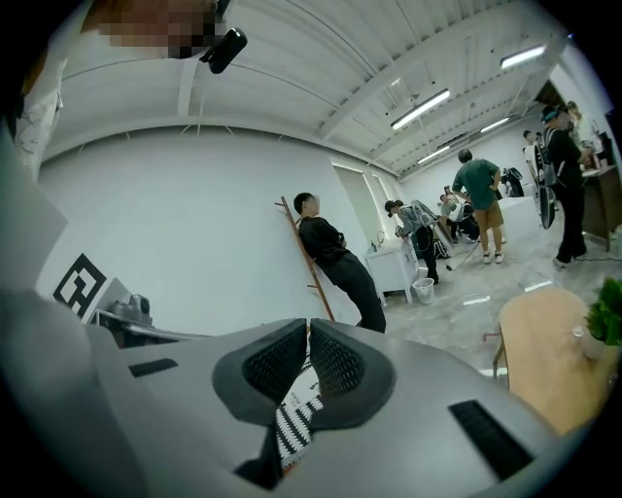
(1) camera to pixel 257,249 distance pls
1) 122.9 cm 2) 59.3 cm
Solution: 1)
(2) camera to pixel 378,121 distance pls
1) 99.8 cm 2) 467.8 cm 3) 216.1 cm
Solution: 3)
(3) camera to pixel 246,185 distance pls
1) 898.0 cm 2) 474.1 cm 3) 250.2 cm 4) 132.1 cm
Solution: 4)
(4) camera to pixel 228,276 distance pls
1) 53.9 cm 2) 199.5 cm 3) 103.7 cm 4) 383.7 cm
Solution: 3)
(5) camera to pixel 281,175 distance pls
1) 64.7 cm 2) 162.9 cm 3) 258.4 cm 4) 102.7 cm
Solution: 2)
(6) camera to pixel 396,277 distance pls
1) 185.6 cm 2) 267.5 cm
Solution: 1)
